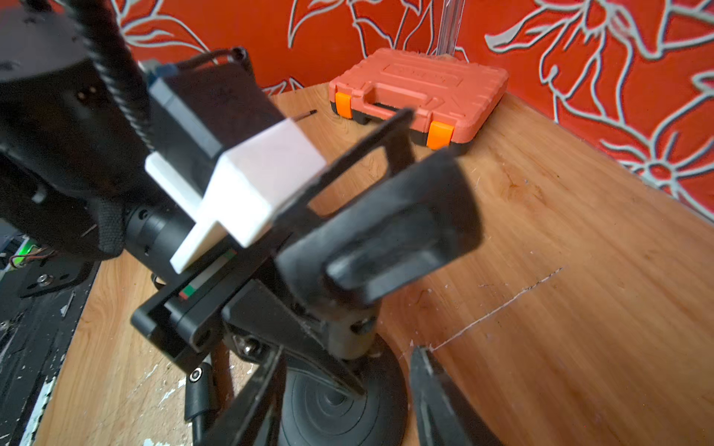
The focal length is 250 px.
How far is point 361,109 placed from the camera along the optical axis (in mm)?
442

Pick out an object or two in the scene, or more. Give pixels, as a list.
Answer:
- short jointed stem (349, 328)
- black microphone clip (390, 232)

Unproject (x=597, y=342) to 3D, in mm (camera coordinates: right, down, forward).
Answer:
(223, 105, 224)

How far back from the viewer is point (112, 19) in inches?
2.79

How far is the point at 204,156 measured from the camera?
0.071 meters

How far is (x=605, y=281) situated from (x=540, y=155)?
0.644 feet

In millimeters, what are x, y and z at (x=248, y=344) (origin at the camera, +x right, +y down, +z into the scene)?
(-51, 60, 126)

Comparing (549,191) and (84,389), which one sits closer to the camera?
(84,389)

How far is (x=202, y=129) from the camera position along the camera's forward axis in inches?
2.72

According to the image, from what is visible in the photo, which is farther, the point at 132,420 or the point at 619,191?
the point at 619,191

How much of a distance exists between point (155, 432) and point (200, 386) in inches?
2.16

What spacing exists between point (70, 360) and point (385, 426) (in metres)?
0.315

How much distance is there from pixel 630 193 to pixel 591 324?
0.203 m

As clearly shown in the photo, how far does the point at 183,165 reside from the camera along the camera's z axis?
0.265 ft

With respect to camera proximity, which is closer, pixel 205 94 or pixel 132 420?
pixel 205 94

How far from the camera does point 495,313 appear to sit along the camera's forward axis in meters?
0.246

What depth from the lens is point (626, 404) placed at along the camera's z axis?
19.7 cm

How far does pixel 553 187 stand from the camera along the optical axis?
1.114 feet
